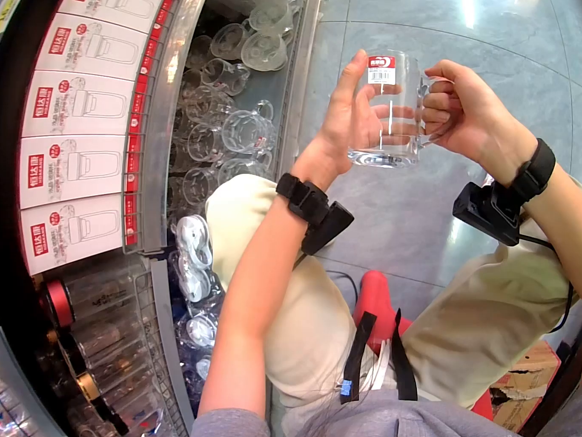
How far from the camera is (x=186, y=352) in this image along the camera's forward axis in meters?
0.59

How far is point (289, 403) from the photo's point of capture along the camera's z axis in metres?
0.39

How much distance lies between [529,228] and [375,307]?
0.46m

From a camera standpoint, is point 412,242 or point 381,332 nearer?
point 381,332

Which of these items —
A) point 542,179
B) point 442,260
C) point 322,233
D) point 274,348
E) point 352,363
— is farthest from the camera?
point 442,260

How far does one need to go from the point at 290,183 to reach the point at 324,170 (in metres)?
0.04

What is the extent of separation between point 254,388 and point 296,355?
5.32 inches

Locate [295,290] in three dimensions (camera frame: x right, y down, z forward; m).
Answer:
(0.006, 0.098, 0.348)

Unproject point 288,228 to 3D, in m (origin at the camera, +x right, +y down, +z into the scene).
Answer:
(-0.003, 0.010, 0.271)

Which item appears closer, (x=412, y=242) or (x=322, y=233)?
(x=322, y=233)

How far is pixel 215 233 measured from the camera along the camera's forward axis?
325mm

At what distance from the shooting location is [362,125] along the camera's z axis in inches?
10.90

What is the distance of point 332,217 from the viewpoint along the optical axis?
30.3 centimetres

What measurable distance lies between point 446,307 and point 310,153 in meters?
0.30

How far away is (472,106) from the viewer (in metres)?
0.16

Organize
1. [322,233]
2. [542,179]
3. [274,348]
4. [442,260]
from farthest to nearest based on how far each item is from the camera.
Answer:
[442,260] > [274,348] > [322,233] > [542,179]

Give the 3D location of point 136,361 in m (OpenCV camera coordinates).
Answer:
(-0.312, 0.267, 0.391)

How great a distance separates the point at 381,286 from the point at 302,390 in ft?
1.46

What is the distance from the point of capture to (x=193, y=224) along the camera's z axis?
0.49 meters

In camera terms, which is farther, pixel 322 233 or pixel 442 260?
pixel 442 260

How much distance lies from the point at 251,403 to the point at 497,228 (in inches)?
11.12

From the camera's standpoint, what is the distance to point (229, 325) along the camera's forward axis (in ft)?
0.91

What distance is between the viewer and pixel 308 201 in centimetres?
26.9
